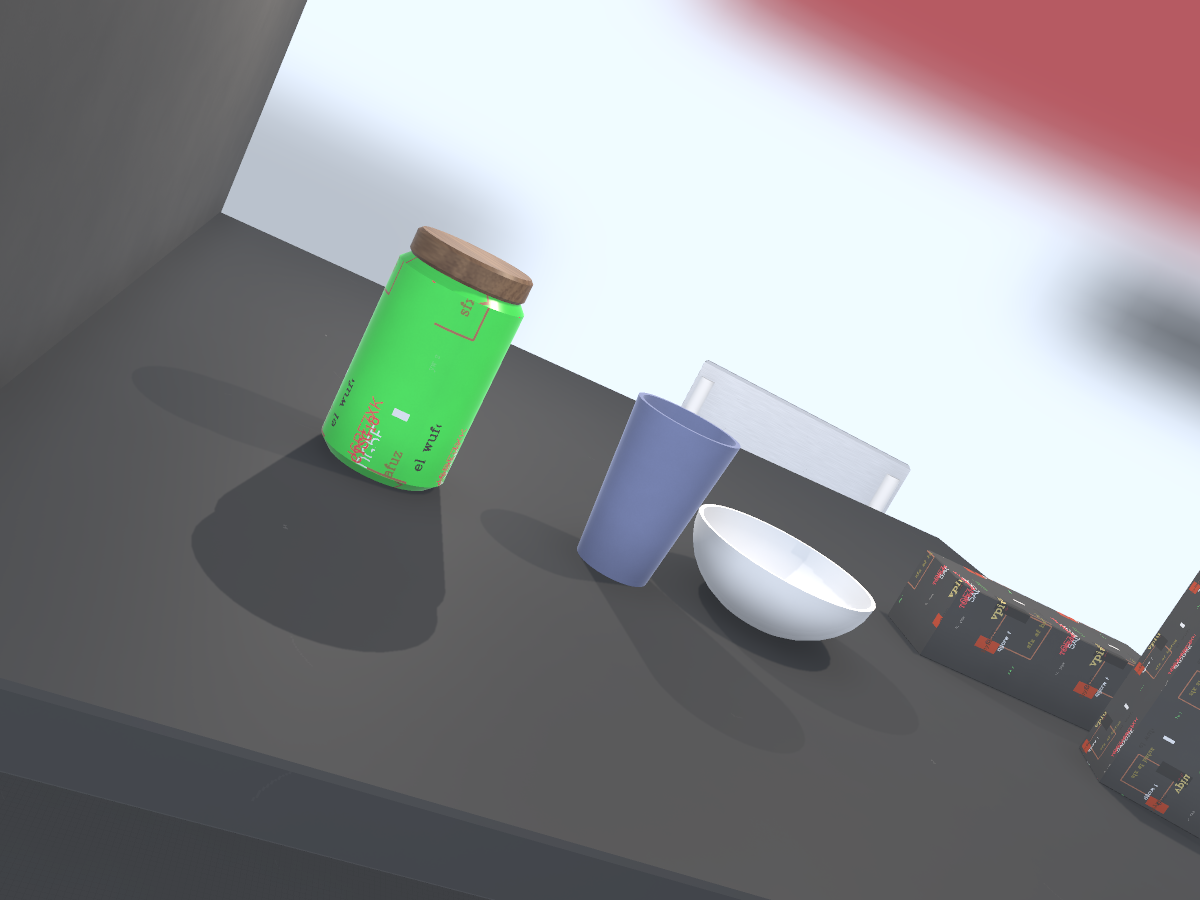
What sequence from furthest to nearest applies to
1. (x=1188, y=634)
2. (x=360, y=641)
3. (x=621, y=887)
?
1. (x=1188, y=634)
2. (x=360, y=641)
3. (x=621, y=887)

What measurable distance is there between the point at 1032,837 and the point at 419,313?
0.433m

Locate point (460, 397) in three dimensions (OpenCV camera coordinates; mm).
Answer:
(-77, -29, 569)

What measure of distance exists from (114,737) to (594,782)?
0.564 feet

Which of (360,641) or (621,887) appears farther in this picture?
(360,641)

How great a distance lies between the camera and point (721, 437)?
0.635m

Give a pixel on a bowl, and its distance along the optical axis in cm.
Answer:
(769,591), 61.9 cm

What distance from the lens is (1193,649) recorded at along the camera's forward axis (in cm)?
68.4

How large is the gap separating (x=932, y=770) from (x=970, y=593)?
235 mm

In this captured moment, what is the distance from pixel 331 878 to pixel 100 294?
3.696 ft

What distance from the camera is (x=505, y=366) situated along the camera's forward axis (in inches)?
41.57

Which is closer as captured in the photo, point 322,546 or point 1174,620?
point 322,546

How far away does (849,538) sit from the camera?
3.579 feet

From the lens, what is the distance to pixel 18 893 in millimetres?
1213

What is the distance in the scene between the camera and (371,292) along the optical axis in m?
1.077

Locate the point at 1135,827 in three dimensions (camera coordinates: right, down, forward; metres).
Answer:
(0.341, 0.240, 0.656)

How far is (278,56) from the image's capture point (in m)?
1.004

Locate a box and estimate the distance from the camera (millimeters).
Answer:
(1010,641), 794 millimeters

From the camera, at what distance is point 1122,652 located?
835 millimetres
